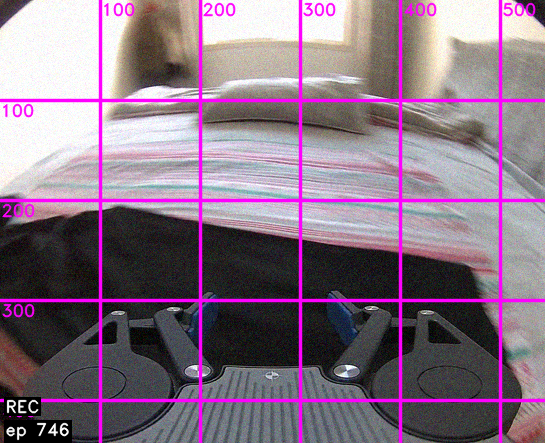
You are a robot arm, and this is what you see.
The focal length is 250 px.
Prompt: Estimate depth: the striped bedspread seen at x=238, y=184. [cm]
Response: 48.0 centimeters

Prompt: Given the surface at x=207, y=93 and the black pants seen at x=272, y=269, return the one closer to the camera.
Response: the black pants seen at x=272, y=269

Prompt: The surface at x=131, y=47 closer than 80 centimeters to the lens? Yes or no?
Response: no

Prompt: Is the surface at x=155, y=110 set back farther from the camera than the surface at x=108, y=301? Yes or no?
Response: yes

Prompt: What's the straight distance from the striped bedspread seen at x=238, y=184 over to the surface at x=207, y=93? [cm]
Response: 106.3 centimeters

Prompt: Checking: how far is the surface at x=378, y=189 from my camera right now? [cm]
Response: 47.6 centimeters

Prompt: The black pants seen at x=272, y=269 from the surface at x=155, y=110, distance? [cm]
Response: 123.2 centimeters

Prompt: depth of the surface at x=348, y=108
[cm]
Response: 80.0 centimeters

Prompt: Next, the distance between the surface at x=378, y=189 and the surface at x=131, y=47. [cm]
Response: 265.8 centimeters

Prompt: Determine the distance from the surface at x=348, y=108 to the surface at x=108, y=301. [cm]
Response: 89.4 centimeters

